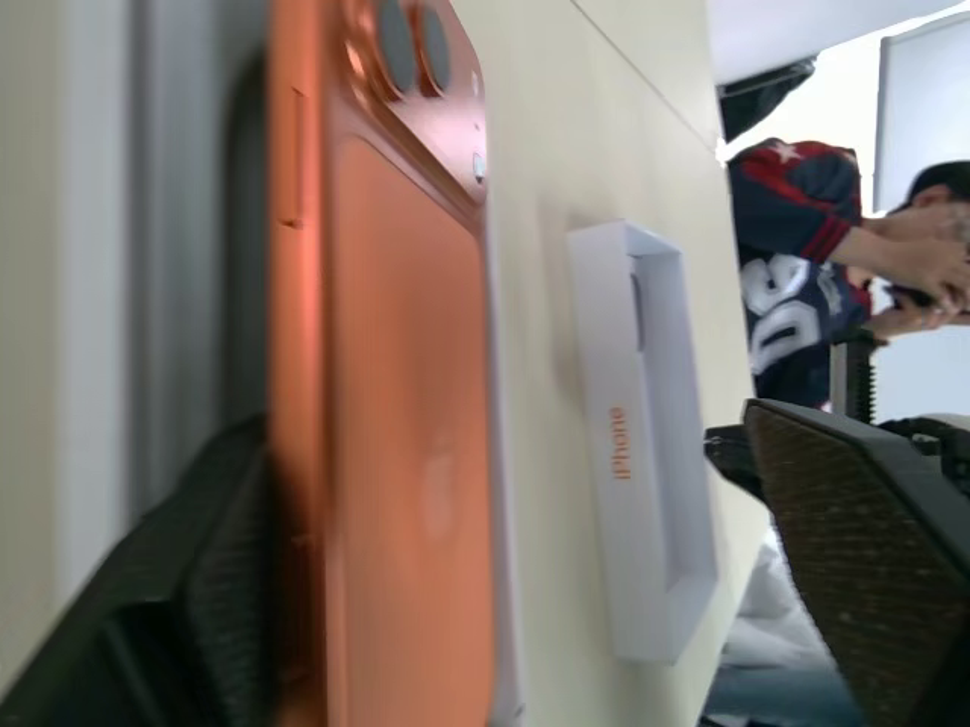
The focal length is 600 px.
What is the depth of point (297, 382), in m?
0.077
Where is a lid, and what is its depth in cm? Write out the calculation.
Location: (644, 456)
Opposite edges: (622, 221), (672, 665)
Span in the image = sqrt((672 - 622)**2 + (665 - 221)**2) = 447 px
Physical span ~ 20.2 cm
Distance from the camera = focal length * physical span / span in the image = 600 * 20.2 / 447 = 27.1 cm
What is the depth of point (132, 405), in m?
0.089
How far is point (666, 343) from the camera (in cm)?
35.4
